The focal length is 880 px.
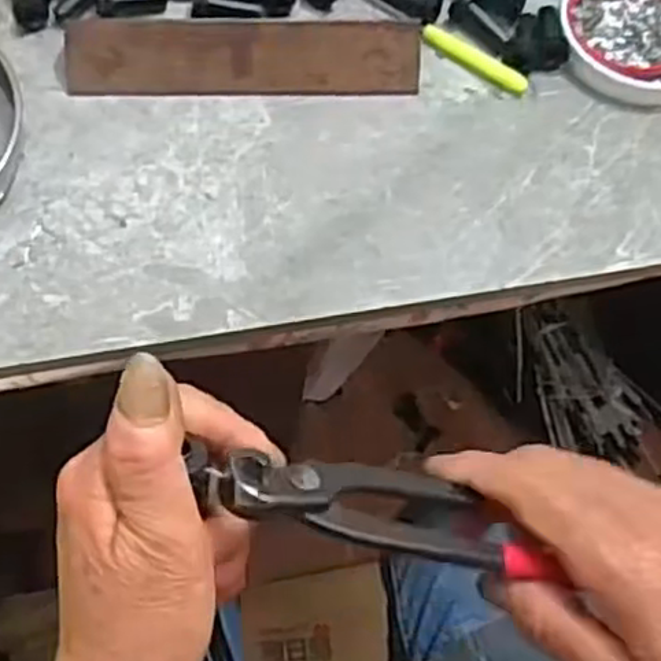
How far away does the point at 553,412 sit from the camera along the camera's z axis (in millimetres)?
1248

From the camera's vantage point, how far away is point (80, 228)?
1.385 ft

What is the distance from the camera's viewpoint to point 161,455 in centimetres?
27.1

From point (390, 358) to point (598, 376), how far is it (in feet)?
0.92

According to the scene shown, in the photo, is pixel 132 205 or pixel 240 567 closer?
pixel 240 567

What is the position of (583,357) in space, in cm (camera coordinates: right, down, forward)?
(34.3, 3.7, 123.8)

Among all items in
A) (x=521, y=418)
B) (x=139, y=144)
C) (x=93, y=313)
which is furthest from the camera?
(x=521, y=418)

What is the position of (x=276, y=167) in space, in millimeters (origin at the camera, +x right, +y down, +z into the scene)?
(-28, -82, 448)

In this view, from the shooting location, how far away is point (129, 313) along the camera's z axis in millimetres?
405

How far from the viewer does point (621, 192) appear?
1.510ft

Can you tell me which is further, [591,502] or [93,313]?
[93,313]

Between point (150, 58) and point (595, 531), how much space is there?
315 millimetres

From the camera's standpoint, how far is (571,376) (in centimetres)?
124.4

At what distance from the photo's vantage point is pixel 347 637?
1101mm

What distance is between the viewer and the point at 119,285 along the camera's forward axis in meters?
0.41

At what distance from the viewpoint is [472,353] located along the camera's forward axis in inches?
49.85

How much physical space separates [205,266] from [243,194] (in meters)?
0.05

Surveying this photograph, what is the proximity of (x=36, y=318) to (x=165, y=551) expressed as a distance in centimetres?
17.4

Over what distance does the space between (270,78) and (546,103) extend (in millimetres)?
147

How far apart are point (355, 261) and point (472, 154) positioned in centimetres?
9.1

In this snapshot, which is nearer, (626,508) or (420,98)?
(626,508)

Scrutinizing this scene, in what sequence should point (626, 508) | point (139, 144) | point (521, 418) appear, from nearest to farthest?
1. point (626, 508)
2. point (139, 144)
3. point (521, 418)

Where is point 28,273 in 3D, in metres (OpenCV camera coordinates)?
(-0.144, -0.027, 0.410)
